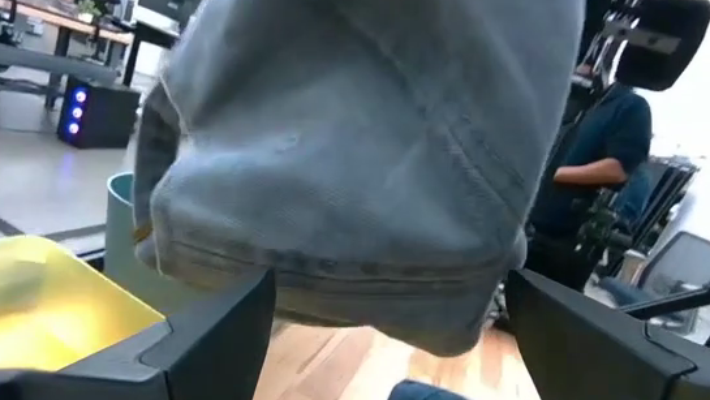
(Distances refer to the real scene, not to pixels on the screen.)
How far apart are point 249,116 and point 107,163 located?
135.58 inches

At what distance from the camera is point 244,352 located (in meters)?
0.083

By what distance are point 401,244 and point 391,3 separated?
0.215 ft

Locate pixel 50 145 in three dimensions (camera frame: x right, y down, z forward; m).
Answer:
(-2.157, -0.386, 3.010)

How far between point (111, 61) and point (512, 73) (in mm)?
4090

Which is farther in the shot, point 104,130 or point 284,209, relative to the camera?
point 104,130

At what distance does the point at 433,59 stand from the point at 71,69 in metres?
3.872

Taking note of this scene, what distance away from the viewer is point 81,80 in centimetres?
310.1

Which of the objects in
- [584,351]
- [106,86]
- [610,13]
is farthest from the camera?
[106,86]

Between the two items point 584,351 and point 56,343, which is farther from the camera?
point 56,343

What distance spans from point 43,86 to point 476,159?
14.059 feet

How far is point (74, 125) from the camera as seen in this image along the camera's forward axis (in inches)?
124.17

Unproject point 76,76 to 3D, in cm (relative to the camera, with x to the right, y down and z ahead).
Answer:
(-205.8, -91.2, 315.7)

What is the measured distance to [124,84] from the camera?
11.344ft

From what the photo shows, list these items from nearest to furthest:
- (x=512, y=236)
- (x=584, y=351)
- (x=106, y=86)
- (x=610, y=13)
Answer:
(x=584, y=351) → (x=512, y=236) → (x=610, y=13) → (x=106, y=86)

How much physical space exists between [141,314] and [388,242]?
0.286 meters

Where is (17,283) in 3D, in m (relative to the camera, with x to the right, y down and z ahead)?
(-0.270, 0.067, 0.336)

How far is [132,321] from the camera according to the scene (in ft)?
1.067

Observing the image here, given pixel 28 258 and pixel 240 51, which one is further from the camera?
pixel 28 258

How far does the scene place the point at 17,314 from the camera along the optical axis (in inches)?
13.38

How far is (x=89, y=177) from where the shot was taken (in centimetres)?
273.2

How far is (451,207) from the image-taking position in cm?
11.3

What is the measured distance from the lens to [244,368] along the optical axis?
0.084m
